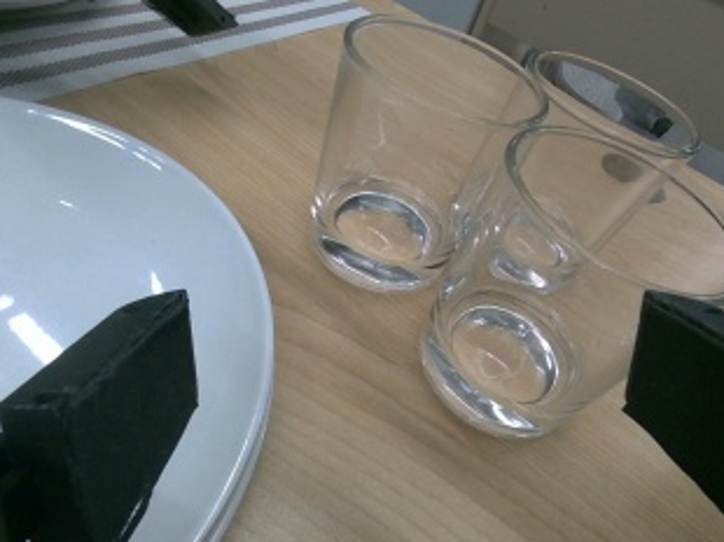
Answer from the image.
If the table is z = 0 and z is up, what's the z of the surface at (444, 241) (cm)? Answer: It's 3.1 centimetres up.
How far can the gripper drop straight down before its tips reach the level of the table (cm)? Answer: The drop is 7.0 centimetres.
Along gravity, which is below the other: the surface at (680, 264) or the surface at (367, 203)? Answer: The surface at (367, 203) is lower.
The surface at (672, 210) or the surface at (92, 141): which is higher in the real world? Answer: It's the surface at (672, 210).
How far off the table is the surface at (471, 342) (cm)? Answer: Its height is 3.0 centimetres.
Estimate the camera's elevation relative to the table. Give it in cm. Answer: It's 15.1 centimetres up.
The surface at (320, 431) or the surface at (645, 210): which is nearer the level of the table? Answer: It's the surface at (320, 431).
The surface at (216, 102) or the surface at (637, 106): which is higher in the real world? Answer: It's the surface at (637, 106).
